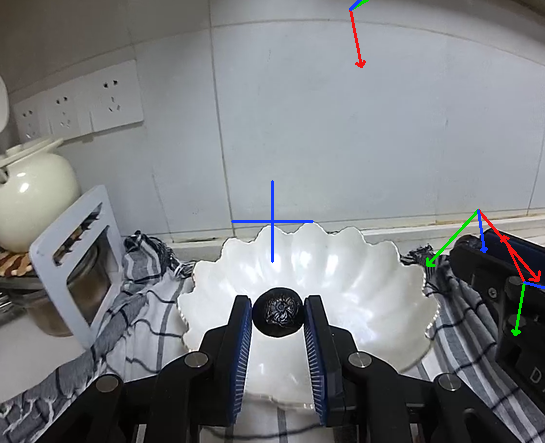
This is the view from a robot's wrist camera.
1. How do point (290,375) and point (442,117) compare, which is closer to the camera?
point (290,375)
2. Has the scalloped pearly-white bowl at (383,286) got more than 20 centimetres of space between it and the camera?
Yes.
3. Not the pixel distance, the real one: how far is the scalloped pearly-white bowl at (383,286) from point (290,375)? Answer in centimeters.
17.2
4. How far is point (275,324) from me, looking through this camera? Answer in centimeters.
11.8
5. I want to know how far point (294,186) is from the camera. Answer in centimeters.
43.0
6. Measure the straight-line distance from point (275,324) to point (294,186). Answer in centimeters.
32.7
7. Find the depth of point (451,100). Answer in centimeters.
36.2
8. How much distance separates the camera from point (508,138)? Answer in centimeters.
38.4
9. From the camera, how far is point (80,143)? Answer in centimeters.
38.3
